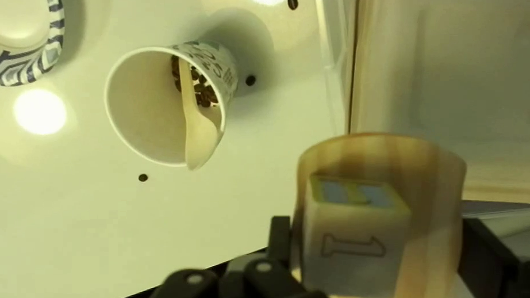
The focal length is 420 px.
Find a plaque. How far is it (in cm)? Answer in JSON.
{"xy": [433, 236], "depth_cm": 15.9}
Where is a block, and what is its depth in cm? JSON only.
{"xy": [353, 248], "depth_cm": 13.9}
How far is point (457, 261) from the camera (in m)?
0.161
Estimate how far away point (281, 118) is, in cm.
41.6
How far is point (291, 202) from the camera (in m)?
0.465
